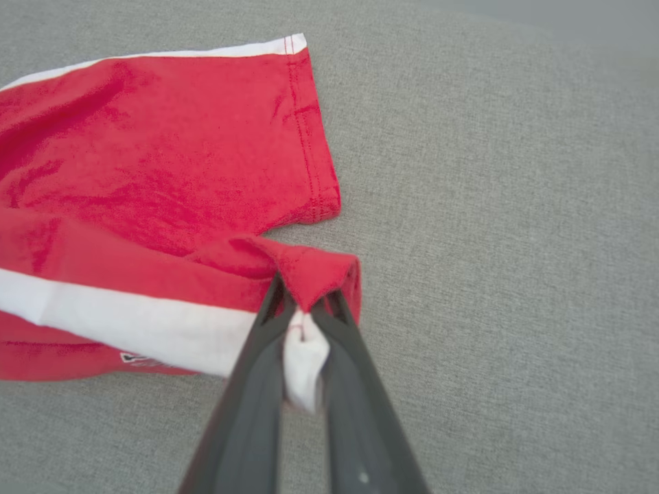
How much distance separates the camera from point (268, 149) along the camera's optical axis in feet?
0.739

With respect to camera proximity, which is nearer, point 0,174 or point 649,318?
point 0,174

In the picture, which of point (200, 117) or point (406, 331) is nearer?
point (406, 331)

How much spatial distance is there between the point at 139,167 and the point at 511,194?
0.804ft

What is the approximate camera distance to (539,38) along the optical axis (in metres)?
0.311

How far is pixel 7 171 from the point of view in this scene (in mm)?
195

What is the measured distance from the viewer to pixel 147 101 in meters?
0.220

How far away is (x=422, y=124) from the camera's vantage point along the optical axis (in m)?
0.251

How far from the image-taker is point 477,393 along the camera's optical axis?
0.645 ft

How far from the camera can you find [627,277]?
23.1 cm

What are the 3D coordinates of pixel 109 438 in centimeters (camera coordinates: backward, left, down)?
(-17.2, 12.1, 10.6)

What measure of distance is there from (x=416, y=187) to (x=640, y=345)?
16.2 cm

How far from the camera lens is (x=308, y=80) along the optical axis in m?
0.246

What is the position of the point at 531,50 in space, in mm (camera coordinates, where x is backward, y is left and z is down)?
(-299, -169, -165)

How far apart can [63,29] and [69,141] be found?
134 millimetres

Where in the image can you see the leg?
(309,275)

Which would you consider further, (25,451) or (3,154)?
(3,154)

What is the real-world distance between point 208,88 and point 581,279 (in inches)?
10.91
